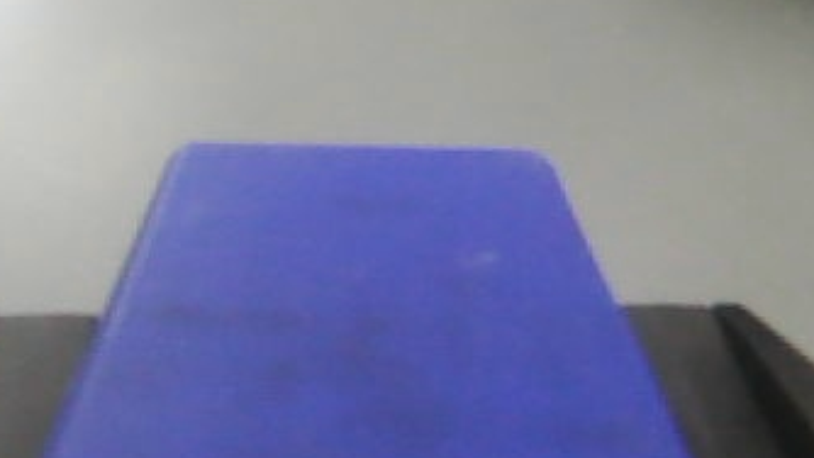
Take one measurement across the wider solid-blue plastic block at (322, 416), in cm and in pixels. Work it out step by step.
Physical span ~ 4.3 cm
Endpoints: (62, 416), (668, 416)
Apparent span = 668 - 62 = 606 px
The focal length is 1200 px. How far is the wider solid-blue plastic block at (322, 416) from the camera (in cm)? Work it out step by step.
Distance from the camera = focal length * physical span / apparent span = 1200 * 4.3 / 606 = 8.5 cm
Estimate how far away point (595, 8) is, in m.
2.249
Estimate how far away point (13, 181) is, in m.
1.558
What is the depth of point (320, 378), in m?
0.090
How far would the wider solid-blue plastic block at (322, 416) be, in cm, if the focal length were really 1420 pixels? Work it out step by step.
Distance from the camera = focal length * physical span / apparent span = 1420 * 4.3 / 606 = 10.1 cm
